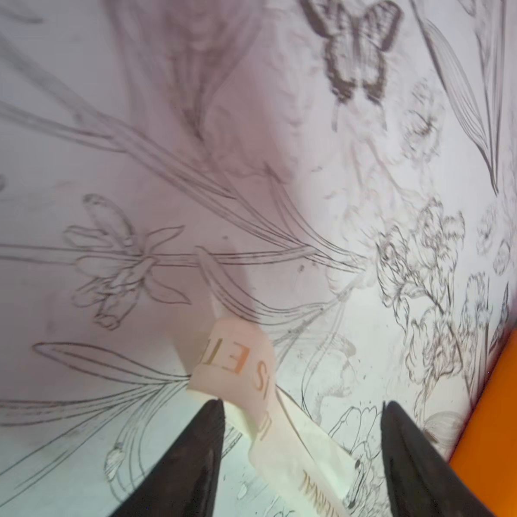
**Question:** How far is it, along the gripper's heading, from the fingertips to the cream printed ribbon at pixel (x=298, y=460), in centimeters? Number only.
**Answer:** 3.1

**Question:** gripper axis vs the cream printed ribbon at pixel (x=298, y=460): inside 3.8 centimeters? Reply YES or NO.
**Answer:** NO.

